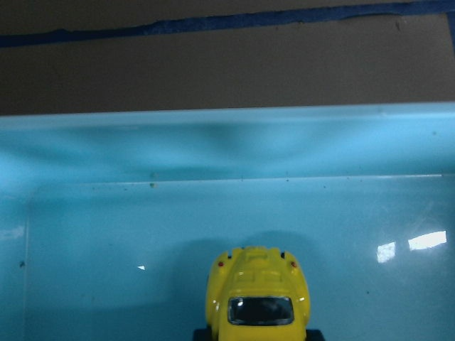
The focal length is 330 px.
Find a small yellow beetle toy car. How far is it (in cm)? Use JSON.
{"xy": [258, 296], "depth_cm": 13.6}
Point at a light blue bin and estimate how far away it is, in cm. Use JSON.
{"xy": [122, 205], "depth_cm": 19.8}
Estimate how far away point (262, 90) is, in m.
0.209
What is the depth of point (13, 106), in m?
0.212
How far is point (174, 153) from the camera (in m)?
0.138
